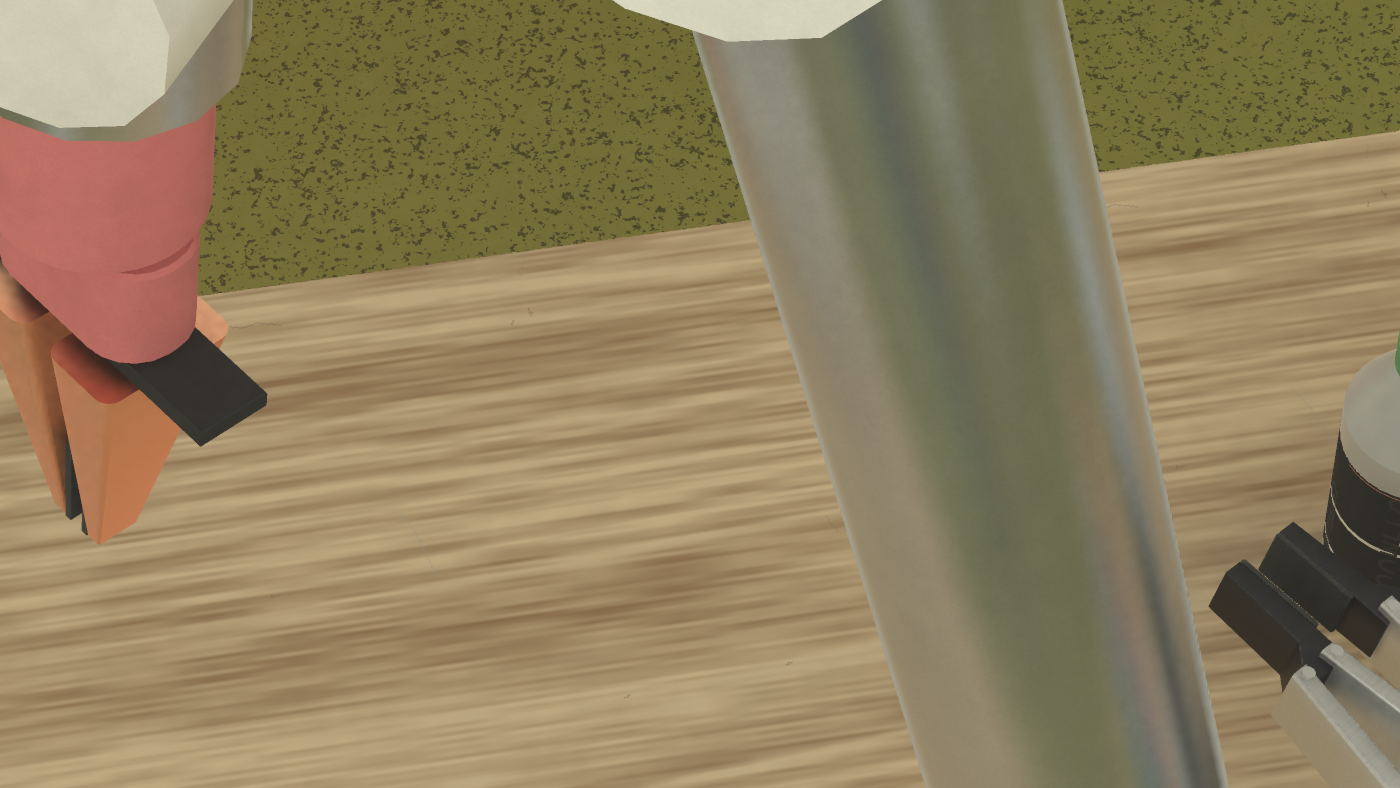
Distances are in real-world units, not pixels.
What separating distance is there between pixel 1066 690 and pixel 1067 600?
1.27 inches

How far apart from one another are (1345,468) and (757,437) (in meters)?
0.237

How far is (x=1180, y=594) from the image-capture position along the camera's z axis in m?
0.911

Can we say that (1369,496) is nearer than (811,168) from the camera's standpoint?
No

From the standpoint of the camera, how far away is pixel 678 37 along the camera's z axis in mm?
2525

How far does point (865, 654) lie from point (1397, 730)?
256 millimetres

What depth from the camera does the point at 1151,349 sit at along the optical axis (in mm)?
1483

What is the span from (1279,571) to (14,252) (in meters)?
0.452

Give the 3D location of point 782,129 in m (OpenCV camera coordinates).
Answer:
(0.017, -0.054, 0.765)

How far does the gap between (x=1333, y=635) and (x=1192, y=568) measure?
0.193 ft

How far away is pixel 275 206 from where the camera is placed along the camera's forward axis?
2.446 m

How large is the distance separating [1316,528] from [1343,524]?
0.055 metres

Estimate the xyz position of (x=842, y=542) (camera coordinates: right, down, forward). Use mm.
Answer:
(54, 56, 1431)

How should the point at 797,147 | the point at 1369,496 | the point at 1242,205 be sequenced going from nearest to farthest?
the point at 797,147 → the point at 1369,496 → the point at 1242,205

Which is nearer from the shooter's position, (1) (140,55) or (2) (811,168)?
(2) (811,168)

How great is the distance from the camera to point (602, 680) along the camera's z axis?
139.7cm

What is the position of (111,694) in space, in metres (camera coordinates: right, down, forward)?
(-0.219, 0.112, 1.401)

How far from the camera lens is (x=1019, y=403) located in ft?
2.687

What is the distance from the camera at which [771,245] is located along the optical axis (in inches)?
31.67

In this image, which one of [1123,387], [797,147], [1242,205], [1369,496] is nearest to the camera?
[797,147]

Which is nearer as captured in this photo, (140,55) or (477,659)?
(140,55)

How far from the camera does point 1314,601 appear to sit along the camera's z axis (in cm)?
124.0

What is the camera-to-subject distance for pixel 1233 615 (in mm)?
1228
